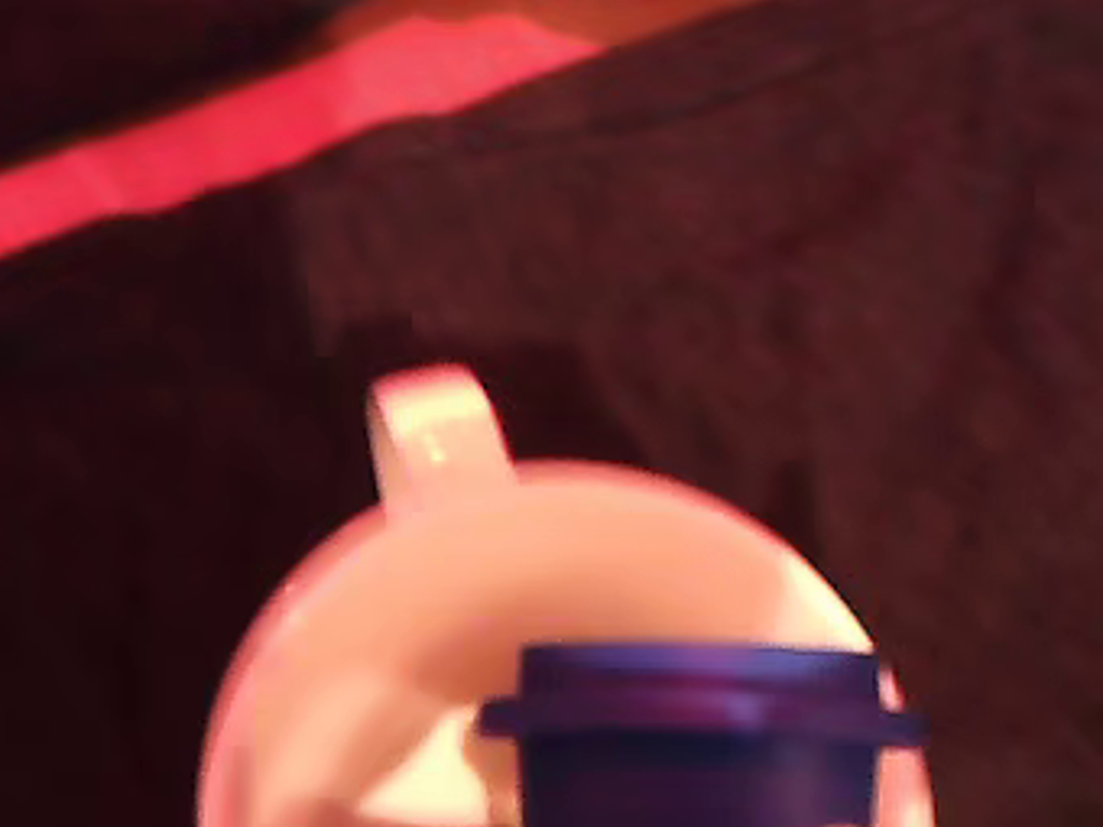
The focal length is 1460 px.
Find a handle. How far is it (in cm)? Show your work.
Location: (436, 432)
Edges: (376, 452), (493, 415)
Size in pixels = sqrt((493 - 376)**2 + (452 - 415)**2) = 123 px
Actual size ~ 1.6 cm
Distance from the camera = focal length * actual size / size in pixels = 1460 * 1.6 / 123 = 19.0 cm
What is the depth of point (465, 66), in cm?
29.3
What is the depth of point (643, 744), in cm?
10.3
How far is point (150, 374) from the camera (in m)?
0.253
